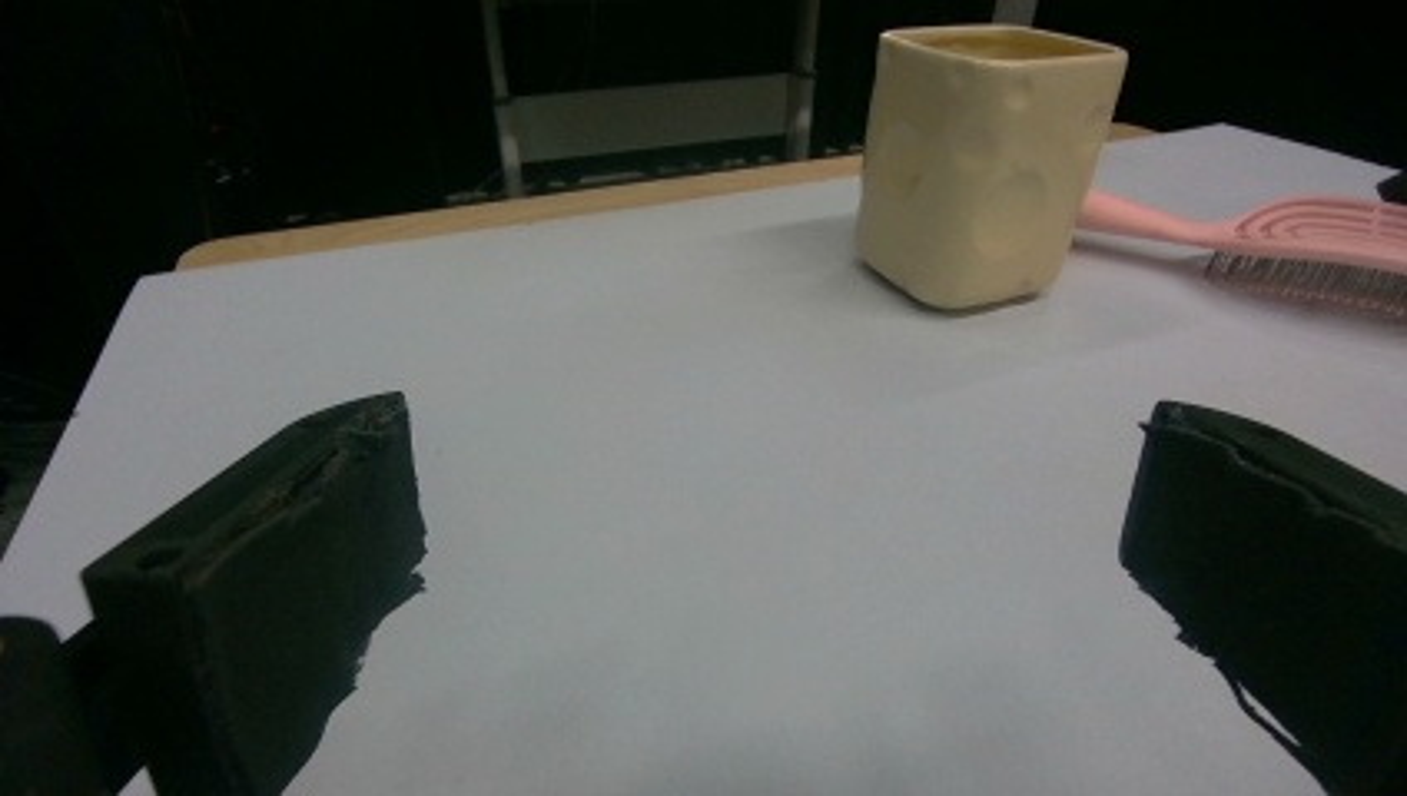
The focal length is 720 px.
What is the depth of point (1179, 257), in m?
0.40
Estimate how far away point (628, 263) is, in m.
0.38
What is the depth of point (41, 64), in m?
1.04
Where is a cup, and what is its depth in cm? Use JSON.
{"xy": [993, 97], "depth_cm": 27.7}
